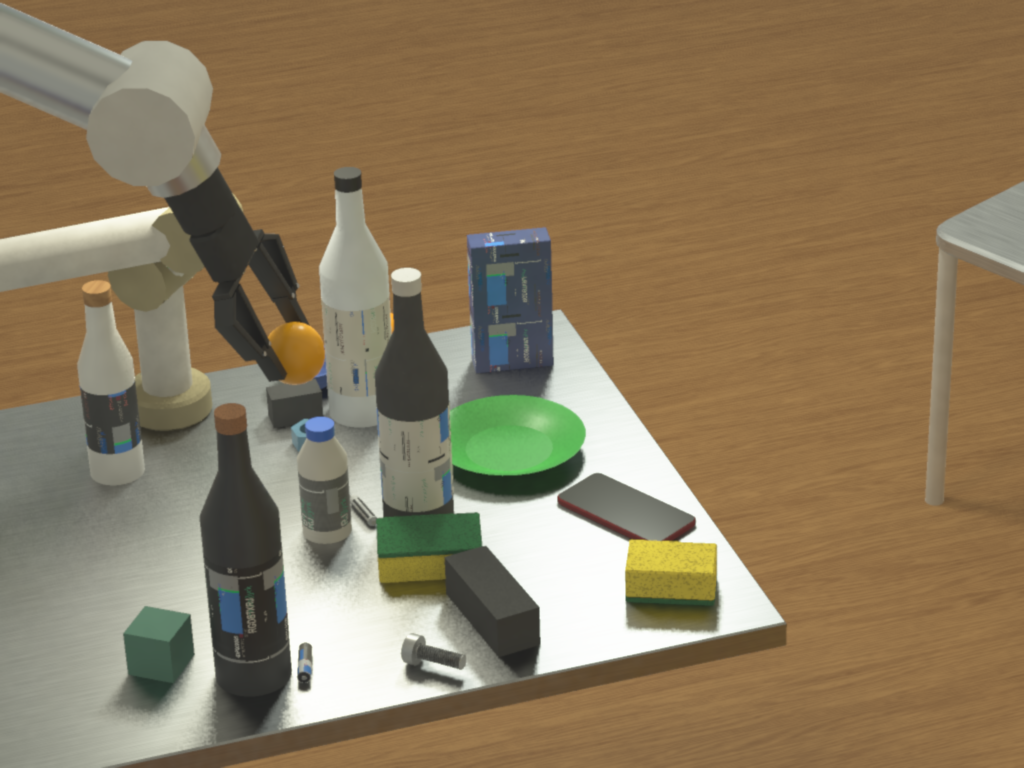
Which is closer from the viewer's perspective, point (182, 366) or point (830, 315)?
point (182, 366)

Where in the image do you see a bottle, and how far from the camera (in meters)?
(244,568), 2.634 meters

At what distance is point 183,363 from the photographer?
314.0 cm

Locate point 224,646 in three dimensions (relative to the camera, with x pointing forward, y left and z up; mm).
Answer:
(2687, 278, -254)

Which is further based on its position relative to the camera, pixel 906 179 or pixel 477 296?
pixel 906 179

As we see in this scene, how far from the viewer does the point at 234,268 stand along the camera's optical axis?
8.672 ft

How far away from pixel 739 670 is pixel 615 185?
1546mm

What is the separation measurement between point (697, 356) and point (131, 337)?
965 mm

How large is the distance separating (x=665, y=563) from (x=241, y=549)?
0.46 meters

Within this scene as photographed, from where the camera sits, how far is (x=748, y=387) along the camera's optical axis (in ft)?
14.87

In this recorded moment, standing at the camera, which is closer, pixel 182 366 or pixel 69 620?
pixel 69 620

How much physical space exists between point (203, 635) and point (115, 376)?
34.2cm

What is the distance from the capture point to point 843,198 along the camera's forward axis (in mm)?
5120

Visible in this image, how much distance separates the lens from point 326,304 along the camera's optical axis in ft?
10.12

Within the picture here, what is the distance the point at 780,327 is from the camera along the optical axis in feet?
15.43

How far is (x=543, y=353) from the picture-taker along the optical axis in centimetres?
324.4

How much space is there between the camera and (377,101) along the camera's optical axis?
218.68 inches

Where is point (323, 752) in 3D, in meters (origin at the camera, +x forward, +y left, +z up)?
(3.724, 0.253, -0.494)
